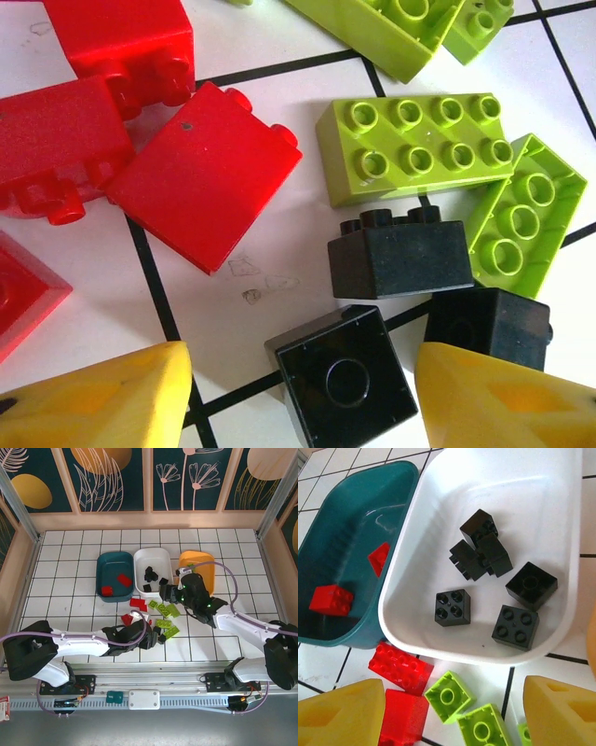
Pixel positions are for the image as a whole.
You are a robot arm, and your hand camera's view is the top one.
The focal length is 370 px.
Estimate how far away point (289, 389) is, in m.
0.09
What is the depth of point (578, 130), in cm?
16.6
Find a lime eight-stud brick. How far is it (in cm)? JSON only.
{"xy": [419, 144], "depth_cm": 12.1}
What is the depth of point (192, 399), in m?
0.11
